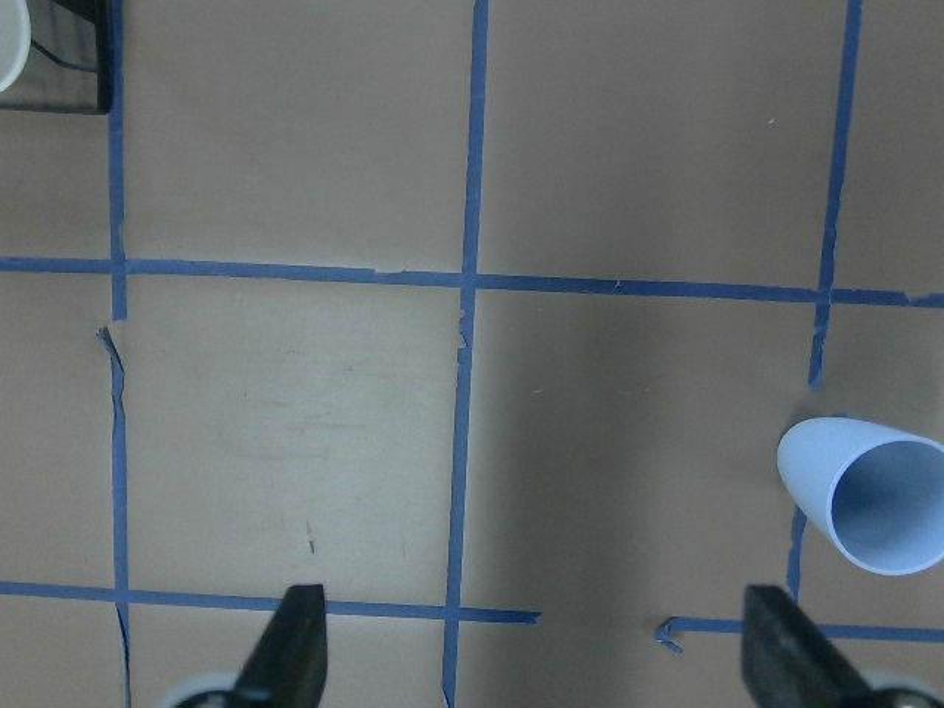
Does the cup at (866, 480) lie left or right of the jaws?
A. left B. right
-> B
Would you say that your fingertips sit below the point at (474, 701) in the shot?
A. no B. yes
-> A
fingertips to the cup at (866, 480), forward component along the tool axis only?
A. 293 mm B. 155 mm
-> A
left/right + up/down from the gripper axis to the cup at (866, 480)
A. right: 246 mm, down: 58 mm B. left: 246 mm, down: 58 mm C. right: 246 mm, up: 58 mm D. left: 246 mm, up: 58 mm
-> A
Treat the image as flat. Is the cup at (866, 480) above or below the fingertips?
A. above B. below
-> A
